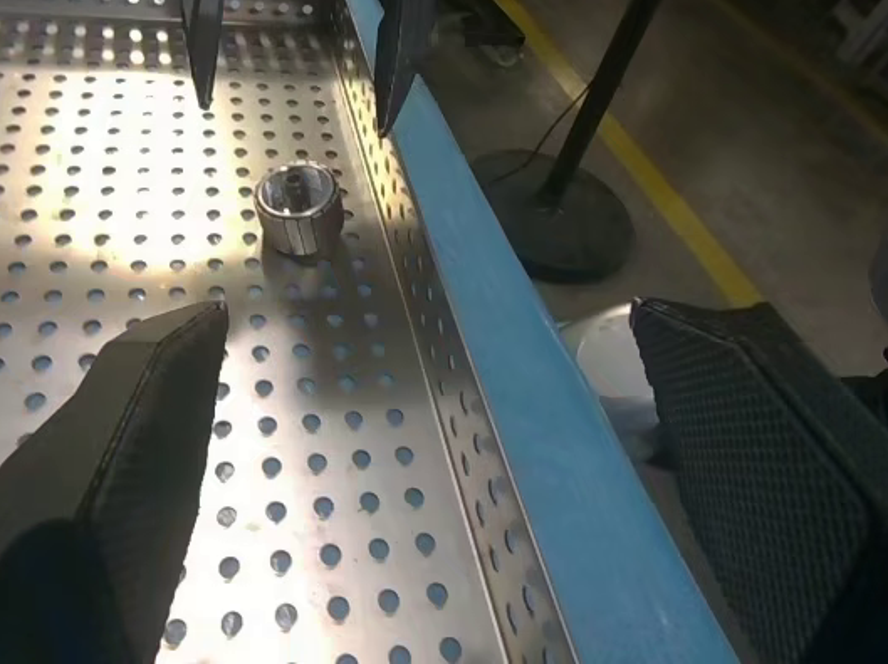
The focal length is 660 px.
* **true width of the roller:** 0.033m
